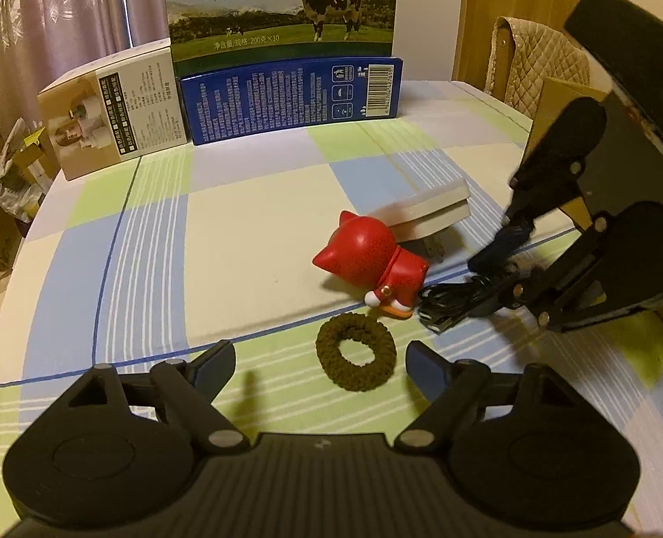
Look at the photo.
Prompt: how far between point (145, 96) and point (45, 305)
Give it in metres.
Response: 0.249 m

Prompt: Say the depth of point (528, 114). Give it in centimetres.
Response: 60.5 cm

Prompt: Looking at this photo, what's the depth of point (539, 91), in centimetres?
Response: 56.9 cm

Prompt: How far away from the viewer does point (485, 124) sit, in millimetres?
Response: 426 mm

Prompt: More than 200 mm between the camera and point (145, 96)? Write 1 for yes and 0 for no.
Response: 1

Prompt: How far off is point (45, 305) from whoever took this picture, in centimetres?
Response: 18.8 cm

